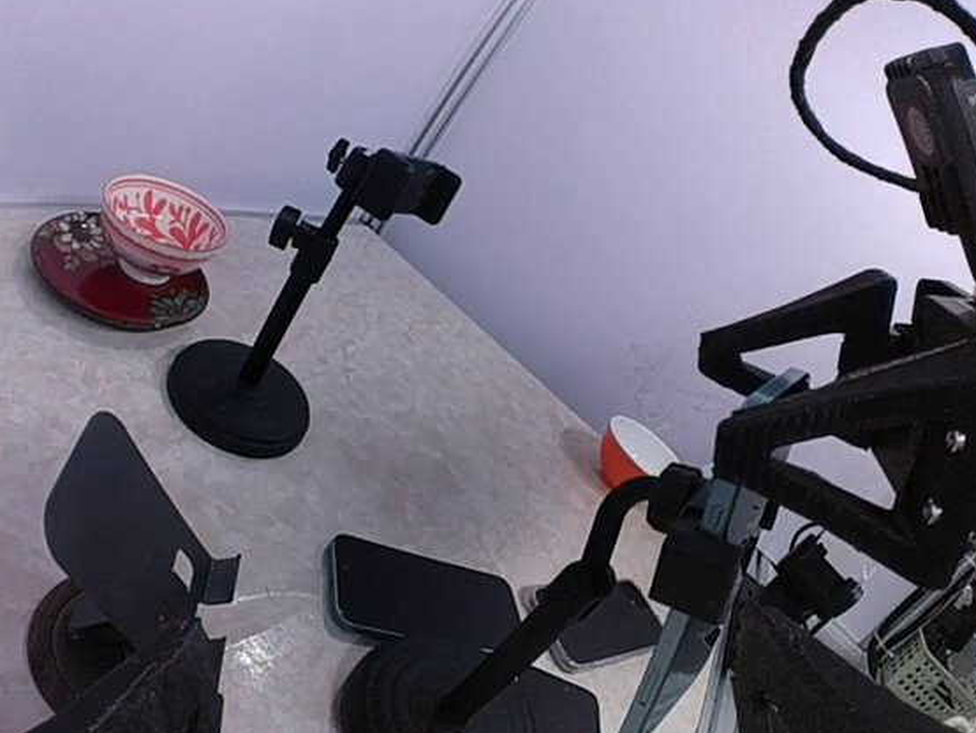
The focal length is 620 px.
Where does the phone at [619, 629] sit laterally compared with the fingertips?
125 mm to the right
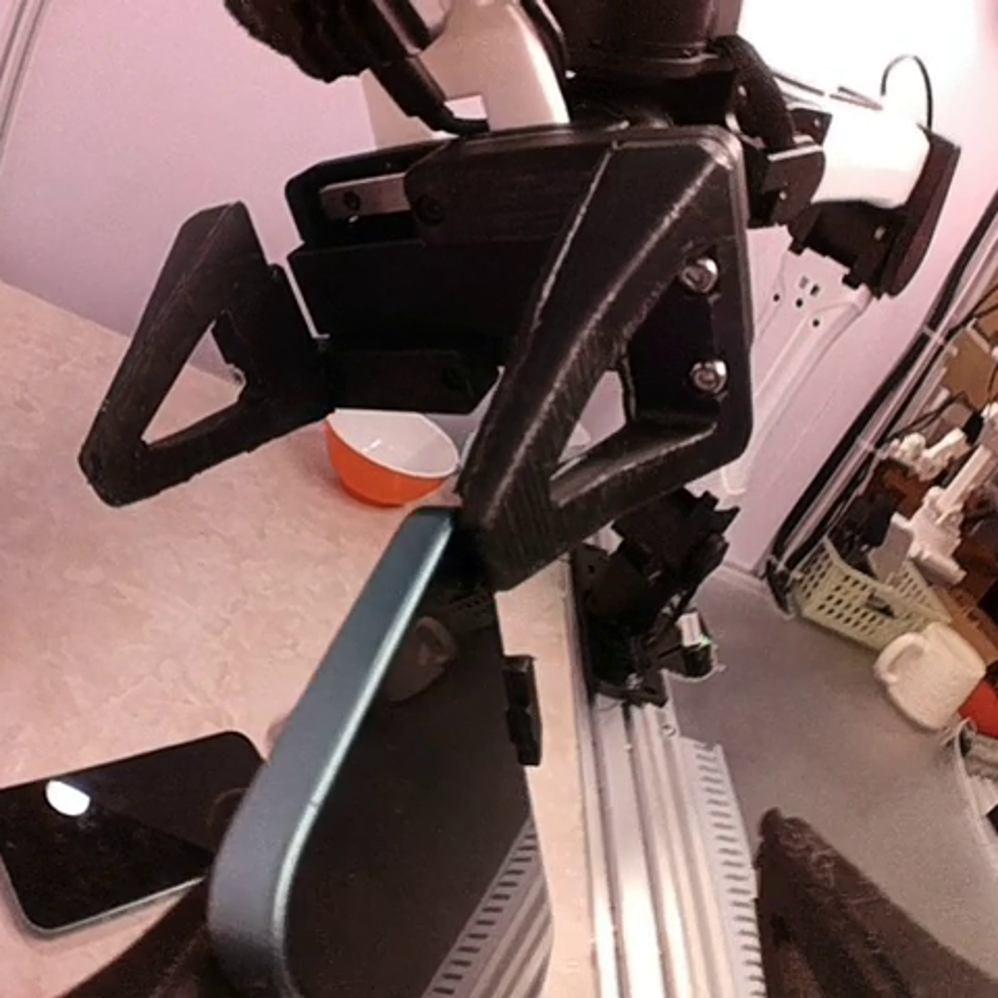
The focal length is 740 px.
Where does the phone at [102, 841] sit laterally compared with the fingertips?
180 mm to the left
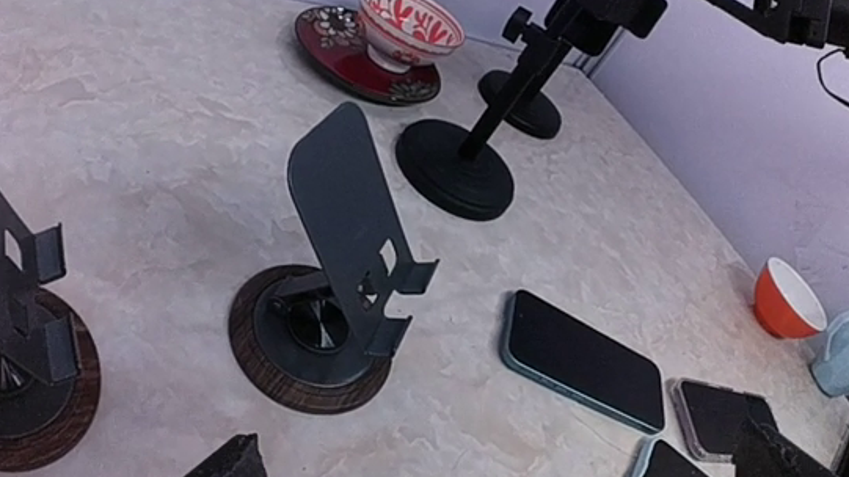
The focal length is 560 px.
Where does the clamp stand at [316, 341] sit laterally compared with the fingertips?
93 mm to the left
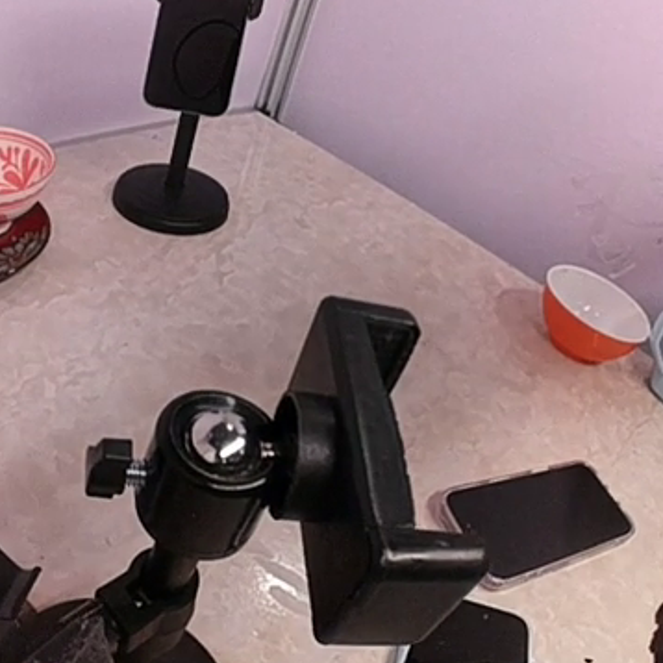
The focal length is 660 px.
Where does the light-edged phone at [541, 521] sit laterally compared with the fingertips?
112 mm to the right
